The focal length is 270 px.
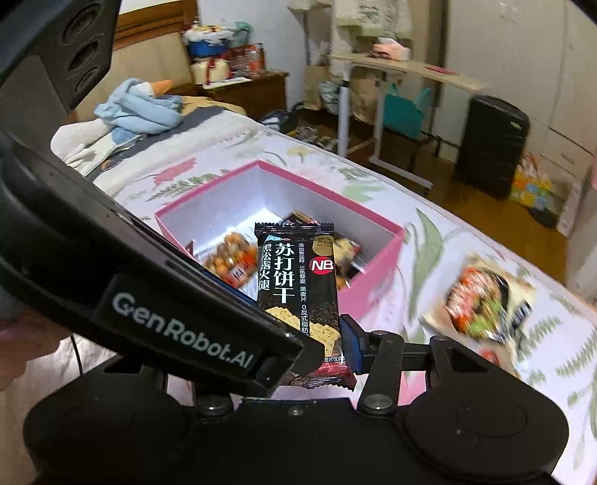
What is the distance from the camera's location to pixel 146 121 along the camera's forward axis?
851mm

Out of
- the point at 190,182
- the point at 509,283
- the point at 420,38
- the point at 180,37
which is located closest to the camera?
the point at 509,283

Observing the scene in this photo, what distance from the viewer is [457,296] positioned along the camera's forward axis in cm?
32.2

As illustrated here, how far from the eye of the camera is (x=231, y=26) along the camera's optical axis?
1085 mm

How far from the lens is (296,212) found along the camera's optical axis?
41.2cm

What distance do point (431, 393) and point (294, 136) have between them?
4.561 ft

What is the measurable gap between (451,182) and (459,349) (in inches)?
62.37

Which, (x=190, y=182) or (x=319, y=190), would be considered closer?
(x=319, y=190)

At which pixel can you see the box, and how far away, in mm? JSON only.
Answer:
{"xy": [381, 272], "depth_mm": 308}

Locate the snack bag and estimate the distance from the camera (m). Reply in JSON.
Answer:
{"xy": [485, 299], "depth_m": 0.300}

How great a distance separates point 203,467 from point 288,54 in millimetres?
2056

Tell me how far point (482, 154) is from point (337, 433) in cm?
161.9

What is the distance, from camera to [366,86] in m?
1.309

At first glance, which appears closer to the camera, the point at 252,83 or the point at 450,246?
the point at 450,246

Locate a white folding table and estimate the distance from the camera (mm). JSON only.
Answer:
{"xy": [378, 127], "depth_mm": 1260}

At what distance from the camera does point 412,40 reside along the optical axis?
3.877 feet

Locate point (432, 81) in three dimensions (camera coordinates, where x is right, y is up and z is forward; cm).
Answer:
(80.3, 102.9, 121.2)

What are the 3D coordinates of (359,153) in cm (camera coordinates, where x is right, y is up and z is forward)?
(33.2, 53.7, 130.1)

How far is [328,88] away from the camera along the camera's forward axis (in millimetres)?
1499

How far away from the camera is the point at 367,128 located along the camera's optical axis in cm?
142.7
